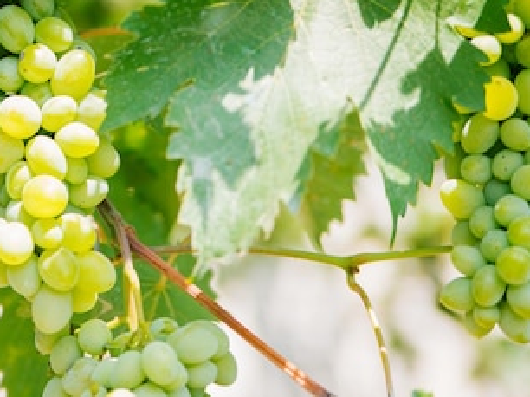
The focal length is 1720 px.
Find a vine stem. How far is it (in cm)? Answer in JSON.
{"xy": [324, 257], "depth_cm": 81.9}
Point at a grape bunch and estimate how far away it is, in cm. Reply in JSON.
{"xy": [520, 158], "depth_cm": 76.3}
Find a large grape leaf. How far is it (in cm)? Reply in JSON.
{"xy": [300, 71], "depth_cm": 73.9}
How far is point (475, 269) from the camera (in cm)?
75.5
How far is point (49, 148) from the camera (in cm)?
71.4
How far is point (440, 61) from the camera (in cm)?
73.4
